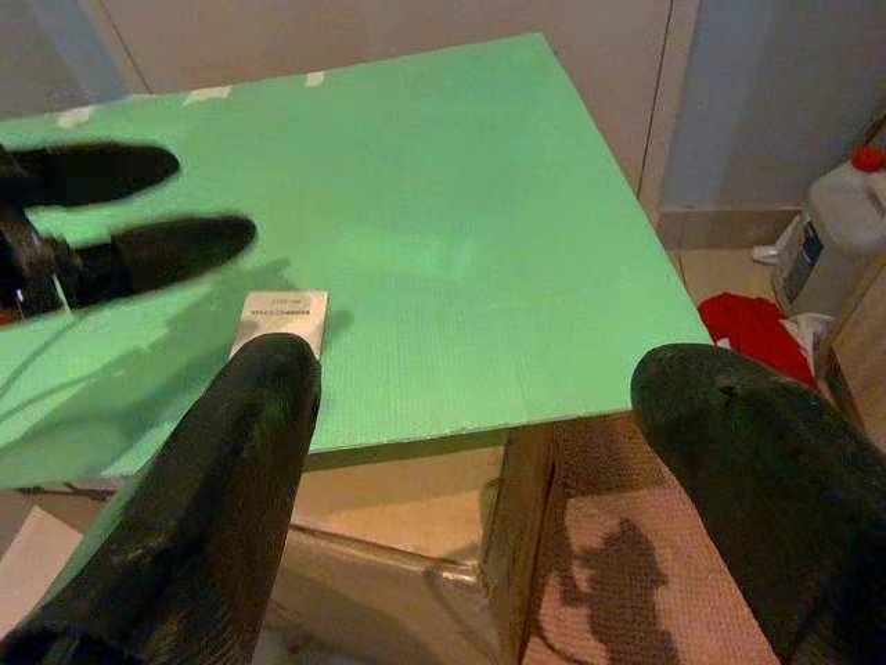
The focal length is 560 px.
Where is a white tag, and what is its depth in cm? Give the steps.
Position in the image: (296, 312)
Edge pixels: (240, 322), (323, 324)
Size in pixels = √((323 - 240)² + (324 - 322)²) = 83 px
Real size ≈ 5.2 cm
Depth = focal length × real size / size in pixels = 560 × 5.2 / 83 = 35.1 cm
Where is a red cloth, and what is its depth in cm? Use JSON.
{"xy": [745, 319], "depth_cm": 88.6}
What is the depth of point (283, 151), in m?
0.476
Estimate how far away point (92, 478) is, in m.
0.284
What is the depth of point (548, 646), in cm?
68.0
